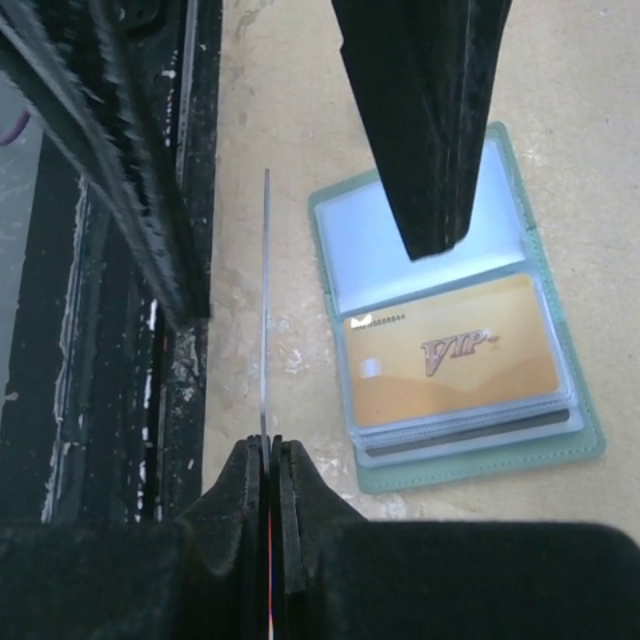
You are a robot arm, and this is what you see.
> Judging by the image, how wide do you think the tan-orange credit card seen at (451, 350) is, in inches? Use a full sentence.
The breadth of the tan-orange credit card seen at (451, 350) is about 2.1 in.
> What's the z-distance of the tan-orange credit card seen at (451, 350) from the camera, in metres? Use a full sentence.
The estimated depth of the tan-orange credit card seen at (451, 350) from the camera is 0.252 m.
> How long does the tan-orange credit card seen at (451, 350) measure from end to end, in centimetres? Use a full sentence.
The object referred to as the tan-orange credit card seen at (451, 350) is roughly 8.6 cm long.
